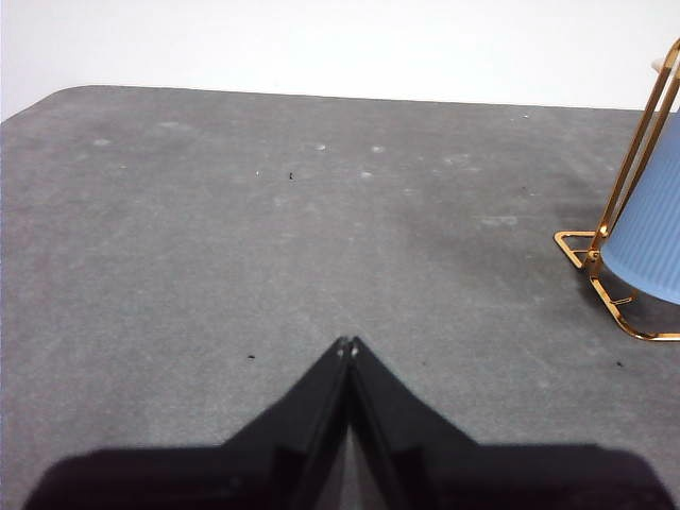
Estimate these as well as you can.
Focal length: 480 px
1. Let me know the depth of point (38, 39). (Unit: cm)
I'd estimate 65.2 cm.
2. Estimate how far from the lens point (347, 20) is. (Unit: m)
It's roughly 0.641 m from the lens.
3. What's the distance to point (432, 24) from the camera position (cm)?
64.4 cm.
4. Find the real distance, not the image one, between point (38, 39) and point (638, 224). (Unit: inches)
approx 29.4 in
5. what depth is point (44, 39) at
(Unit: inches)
Looks like 25.7 in.
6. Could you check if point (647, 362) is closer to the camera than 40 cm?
Yes
